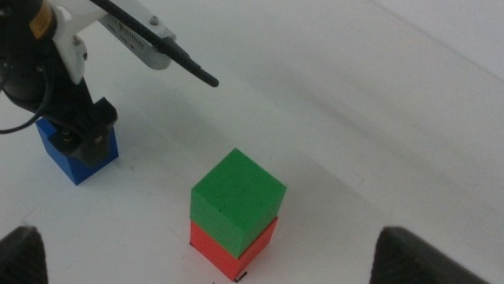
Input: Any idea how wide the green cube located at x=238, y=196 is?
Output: The green cube located at x=238, y=196 measures 5.7 centimetres across.
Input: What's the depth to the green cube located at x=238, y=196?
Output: The green cube located at x=238, y=196 appears at a camera distance of 37.7 centimetres.
